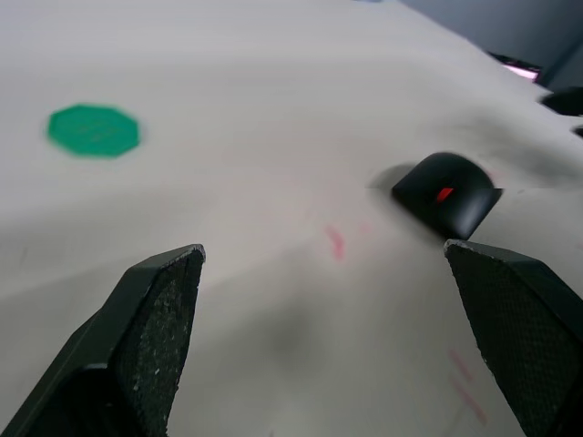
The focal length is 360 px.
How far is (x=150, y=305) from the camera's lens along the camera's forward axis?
0.219ft

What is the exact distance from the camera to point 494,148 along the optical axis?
364 millimetres

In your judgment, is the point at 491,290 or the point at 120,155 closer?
the point at 491,290

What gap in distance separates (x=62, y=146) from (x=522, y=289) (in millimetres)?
209

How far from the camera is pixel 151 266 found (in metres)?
0.075

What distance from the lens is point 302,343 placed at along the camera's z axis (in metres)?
0.149

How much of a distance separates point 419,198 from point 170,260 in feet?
0.618

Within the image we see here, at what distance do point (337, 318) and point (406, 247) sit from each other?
76mm

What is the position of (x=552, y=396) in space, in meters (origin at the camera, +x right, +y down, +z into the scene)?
(0.046, 0.031, 0.063)

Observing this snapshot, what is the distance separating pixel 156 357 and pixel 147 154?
156 mm

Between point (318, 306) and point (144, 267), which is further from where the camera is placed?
point (318, 306)

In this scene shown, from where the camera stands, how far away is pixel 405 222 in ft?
0.765

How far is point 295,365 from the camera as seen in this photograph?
140mm

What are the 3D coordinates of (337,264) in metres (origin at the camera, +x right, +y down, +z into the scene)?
(0.022, 0.023, 0.187)

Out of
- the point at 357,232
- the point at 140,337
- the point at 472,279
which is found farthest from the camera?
the point at 357,232

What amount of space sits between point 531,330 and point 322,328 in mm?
99

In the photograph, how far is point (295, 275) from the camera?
0.572ft

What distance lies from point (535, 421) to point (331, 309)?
0.339 feet

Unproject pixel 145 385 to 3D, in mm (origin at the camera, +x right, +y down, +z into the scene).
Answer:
(-27, 30, 64)

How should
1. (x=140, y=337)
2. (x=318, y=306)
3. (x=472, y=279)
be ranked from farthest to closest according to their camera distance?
(x=318, y=306) → (x=472, y=279) → (x=140, y=337)

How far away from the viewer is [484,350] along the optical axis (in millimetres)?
83

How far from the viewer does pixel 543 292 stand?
0.068 m
